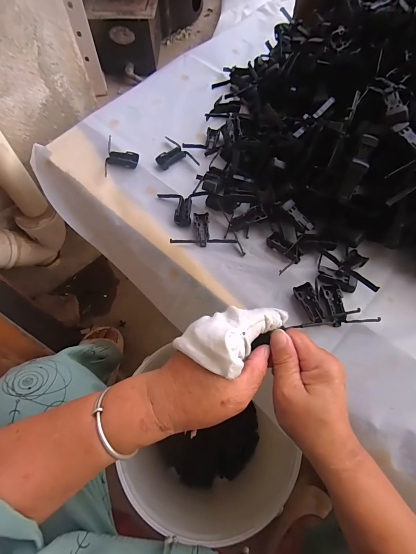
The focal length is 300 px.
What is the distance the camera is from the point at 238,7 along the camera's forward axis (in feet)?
2.248

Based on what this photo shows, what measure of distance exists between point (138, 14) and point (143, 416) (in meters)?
0.666

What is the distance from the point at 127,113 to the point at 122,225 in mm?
239

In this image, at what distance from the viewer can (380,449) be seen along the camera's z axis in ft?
0.934

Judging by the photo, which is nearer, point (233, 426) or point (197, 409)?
point (197, 409)

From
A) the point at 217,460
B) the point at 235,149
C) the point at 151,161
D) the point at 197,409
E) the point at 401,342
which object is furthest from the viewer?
the point at 217,460

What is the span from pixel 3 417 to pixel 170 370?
0.184 m

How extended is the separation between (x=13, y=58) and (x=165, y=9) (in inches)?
15.10

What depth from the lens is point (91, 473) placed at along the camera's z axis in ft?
0.795

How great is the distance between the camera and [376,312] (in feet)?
1.126

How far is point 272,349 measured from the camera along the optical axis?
266mm

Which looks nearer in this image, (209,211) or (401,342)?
(401,342)

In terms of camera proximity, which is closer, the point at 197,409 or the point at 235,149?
the point at 197,409

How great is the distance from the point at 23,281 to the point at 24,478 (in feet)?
2.318

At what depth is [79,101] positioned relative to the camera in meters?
0.558

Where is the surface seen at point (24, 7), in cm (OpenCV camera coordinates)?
(-25.4, -37.2, 41.4)

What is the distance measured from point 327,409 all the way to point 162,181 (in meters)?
0.364

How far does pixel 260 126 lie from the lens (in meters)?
0.448

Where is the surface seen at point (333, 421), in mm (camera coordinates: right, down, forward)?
(99, 114, 237)

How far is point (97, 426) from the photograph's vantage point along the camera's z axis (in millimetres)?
233

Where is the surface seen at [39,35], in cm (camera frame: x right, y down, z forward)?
(-25.3, -36.2, 44.9)

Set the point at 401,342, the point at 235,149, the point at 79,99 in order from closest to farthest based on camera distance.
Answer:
the point at 401,342 < the point at 235,149 < the point at 79,99

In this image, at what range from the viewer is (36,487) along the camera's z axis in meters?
0.223
